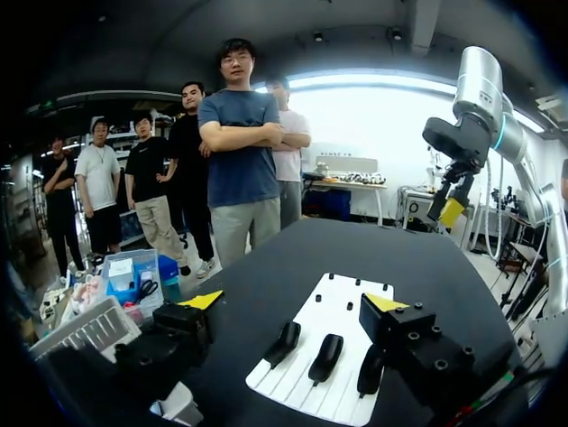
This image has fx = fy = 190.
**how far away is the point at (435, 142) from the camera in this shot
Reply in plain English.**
The depth is 0.7 ft.

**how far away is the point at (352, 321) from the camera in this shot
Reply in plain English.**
The depth is 0.9 ft.

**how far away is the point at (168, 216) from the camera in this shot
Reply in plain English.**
The depth is 5.2 ft.

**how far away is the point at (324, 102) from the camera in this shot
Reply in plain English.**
The depth is 9.7 ft.

